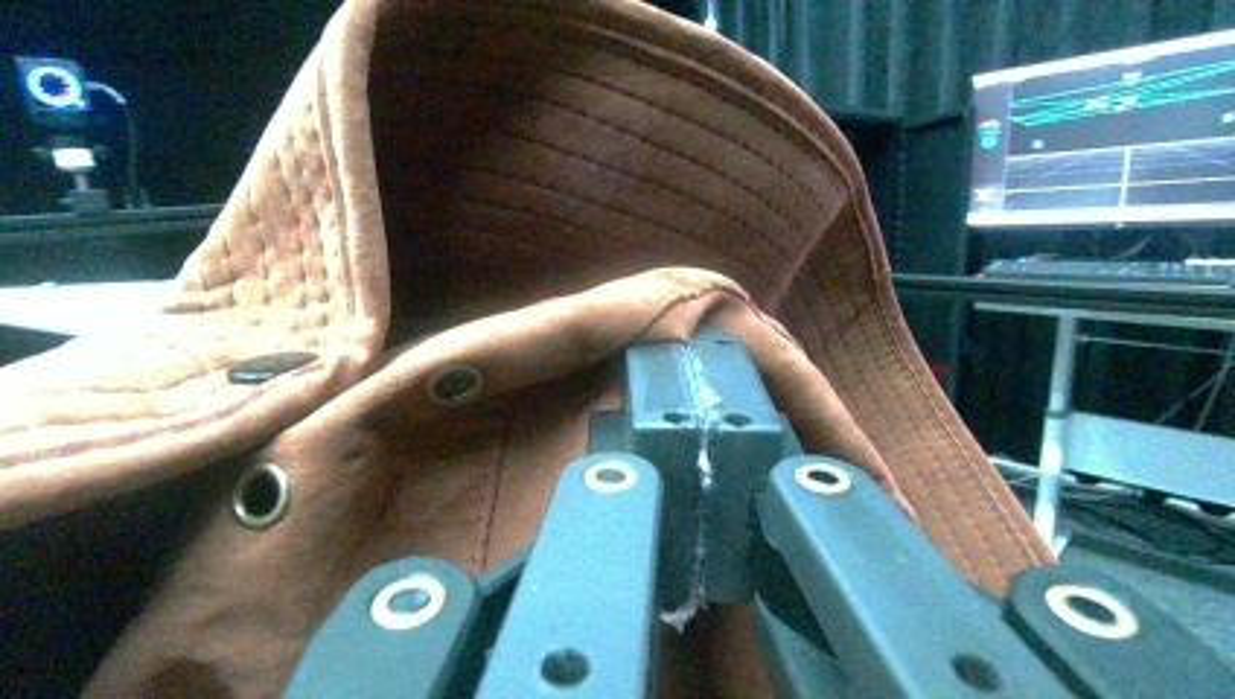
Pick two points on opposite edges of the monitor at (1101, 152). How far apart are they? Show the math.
Physical size ≈ 35.0 cm
Opposite edges: (1101, 53), (1101, 225)
Apparent size = 225 - 53 = 172 px
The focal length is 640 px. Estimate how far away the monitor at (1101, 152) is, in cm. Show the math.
Distance = focal length × physical size / apparent size = 640 × 35.0 / 172 = 130.2 cm
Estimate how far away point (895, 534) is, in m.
0.064
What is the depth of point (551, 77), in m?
0.164
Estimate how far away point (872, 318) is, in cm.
22.1
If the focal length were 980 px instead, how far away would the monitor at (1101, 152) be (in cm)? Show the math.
Distance = focal length × physical size / apparent size = 980 × 35.0 / 172 = 199.4 cm
